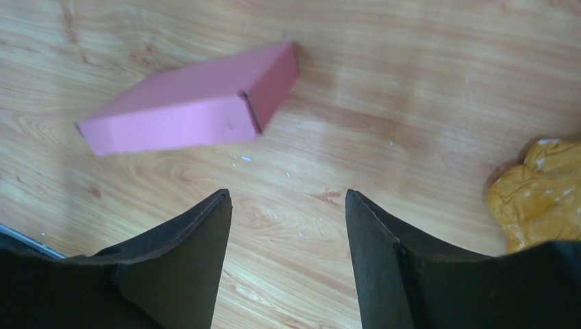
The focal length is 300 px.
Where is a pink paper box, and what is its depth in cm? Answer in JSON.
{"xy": [206, 103], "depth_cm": 14.9}
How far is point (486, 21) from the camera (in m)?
0.168
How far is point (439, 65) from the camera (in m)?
0.181
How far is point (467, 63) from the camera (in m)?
0.176
